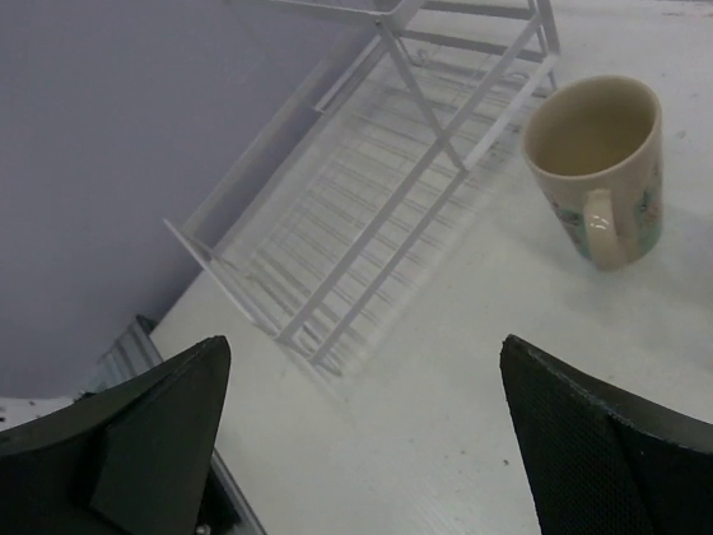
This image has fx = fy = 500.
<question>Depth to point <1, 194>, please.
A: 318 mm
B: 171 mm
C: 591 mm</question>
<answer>C: 591 mm</answer>
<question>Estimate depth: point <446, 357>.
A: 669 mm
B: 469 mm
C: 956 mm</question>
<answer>B: 469 mm</answer>
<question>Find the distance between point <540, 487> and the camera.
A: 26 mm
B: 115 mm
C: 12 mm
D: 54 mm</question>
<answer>B: 115 mm</answer>
